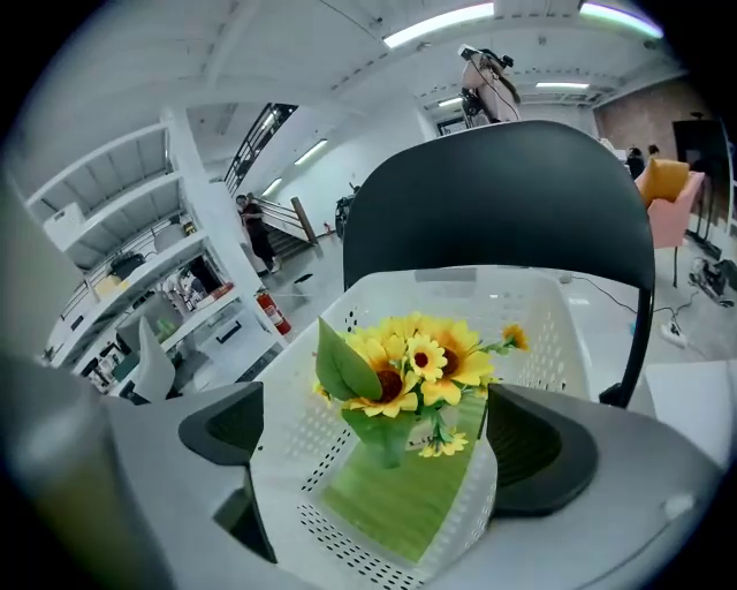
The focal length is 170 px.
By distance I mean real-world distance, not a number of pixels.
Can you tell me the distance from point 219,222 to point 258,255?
6.543 ft

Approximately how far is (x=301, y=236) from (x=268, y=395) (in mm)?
4714

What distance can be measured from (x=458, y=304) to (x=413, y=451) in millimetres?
204

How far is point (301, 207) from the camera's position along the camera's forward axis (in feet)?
11.97

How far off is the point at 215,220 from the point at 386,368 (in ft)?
5.53

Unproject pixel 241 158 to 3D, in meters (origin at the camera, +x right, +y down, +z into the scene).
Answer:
(-3.769, -4.198, 3.582)

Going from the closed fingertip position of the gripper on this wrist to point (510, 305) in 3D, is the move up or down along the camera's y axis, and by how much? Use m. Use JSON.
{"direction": "up", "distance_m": 0.047}

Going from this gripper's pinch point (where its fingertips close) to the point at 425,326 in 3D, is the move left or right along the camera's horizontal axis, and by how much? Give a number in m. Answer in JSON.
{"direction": "right", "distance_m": 0.068}

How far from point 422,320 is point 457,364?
6.3cm

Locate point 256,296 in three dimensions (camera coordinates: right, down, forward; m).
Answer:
(-0.941, -0.032, 1.307)

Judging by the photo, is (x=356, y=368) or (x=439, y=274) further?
(x=439, y=274)

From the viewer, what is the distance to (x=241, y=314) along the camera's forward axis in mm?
953

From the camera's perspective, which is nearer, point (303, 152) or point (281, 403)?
point (281, 403)

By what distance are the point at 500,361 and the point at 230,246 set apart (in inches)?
68.51

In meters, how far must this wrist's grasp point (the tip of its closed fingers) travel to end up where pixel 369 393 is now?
0.04

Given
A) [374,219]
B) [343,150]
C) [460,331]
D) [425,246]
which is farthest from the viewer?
[343,150]

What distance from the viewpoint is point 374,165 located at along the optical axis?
334.8cm

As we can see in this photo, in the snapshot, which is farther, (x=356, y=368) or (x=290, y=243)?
(x=290, y=243)

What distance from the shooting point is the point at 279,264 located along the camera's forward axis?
3.08 m

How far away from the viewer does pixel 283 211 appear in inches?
161.28

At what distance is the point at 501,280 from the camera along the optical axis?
0.563 feet

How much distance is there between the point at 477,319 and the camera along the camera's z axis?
20.4 centimetres

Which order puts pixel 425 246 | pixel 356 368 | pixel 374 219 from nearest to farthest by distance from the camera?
pixel 356 368 → pixel 425 246 → pixel 374 219

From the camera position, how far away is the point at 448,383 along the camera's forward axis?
12.5 cm

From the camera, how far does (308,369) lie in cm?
19.7

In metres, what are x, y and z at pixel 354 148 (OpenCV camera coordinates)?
(-0.346, -3.545, 3.279)

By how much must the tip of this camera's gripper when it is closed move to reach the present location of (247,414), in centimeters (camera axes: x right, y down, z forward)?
(-4.7, -0.3, -4.7)
